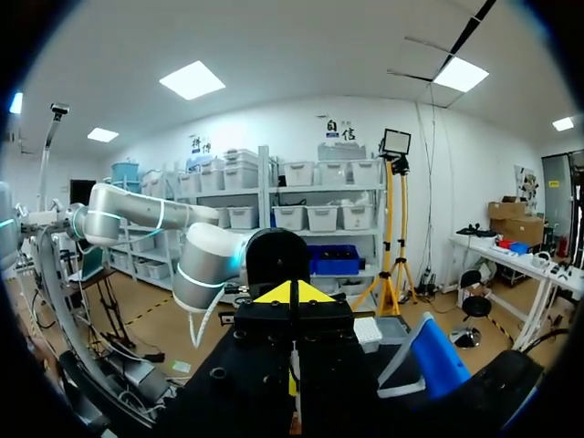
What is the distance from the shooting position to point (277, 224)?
181.9cm

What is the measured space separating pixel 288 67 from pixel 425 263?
289.9 centimetres

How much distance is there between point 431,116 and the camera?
6.566ft

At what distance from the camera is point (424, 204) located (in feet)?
6.846

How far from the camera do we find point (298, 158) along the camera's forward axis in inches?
91.20

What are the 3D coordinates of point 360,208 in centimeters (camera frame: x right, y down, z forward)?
(57.9, -4.1, 165.1)

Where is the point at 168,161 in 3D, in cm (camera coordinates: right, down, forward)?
(-213.2, -85.4, 263.2)

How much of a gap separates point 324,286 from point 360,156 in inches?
62.54

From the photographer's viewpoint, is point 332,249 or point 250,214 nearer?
point 250,214

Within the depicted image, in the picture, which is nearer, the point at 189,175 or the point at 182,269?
the point at 182,269

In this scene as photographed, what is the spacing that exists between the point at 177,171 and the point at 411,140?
304.0 cm

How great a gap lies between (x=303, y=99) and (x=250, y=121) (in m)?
0.786

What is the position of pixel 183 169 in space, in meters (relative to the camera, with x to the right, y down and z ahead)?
(-1.742, -0.681, 2.583)

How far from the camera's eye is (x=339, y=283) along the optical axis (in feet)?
6.805

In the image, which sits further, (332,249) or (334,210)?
(332,249)

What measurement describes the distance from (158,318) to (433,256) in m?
3.571

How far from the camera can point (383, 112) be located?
2118mm

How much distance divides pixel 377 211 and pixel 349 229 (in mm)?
560

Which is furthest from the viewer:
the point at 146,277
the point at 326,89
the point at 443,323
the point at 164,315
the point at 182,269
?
the point at 146,277

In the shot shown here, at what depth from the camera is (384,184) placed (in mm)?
1645

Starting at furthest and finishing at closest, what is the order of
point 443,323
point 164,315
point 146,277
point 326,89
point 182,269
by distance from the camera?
1. point 146,277
2. point 326,89
3. point 164,315
4. point 443,323
5. point 182,269

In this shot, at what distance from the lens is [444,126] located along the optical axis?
198.3 cm

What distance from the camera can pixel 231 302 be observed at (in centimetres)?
198.3
